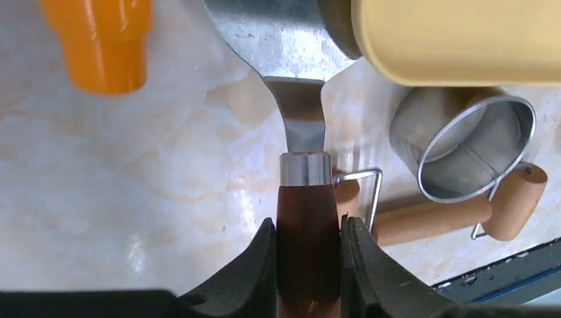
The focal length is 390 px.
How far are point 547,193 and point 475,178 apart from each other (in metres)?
0.147

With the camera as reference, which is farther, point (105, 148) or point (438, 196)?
point (438, 196)

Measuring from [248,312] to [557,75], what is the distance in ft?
0.751

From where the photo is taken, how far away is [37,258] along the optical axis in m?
0.203

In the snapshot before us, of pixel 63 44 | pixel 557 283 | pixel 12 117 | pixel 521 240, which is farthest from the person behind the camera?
pixel 557 283

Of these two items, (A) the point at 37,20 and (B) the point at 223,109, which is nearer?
(A) the point at 37,20

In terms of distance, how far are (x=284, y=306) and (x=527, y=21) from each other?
186 millimetres

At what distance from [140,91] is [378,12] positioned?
0.105 meters

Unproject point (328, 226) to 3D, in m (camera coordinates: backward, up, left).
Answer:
(-0.127, -0.022, -0.016)

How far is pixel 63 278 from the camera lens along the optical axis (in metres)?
0.216

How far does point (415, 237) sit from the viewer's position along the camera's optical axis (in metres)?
0.249

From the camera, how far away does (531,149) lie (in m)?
0.265

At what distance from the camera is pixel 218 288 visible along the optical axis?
3.22 inches

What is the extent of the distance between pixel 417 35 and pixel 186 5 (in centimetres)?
10.3

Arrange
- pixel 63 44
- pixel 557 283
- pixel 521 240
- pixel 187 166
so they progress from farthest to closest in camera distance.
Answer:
1. pixel 557 283
2. pixel 521 240
3. pixel 187 166
4. pixel 63 44

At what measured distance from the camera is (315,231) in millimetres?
125

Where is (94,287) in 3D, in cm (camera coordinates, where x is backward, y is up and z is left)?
(-22.7, -7.3, 10.5)

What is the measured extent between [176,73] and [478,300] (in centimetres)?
40.2

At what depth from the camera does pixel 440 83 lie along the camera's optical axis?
176 millimetres

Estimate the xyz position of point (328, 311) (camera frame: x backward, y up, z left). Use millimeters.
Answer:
(-122, -49, -16)

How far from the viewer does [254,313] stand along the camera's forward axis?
0.219 ft

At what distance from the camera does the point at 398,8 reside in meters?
0.168

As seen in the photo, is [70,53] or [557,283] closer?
[70,53]
